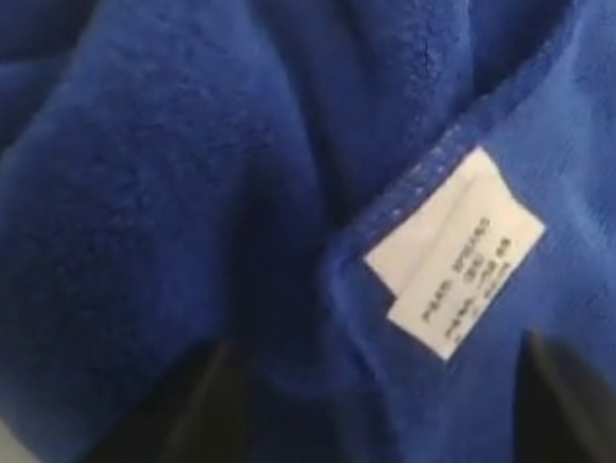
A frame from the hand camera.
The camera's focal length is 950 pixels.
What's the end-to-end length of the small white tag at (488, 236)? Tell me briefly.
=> Roughly 2.8 cm at its longest.
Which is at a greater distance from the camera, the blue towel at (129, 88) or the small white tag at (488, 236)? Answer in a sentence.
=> The small white tag, it's more distant.
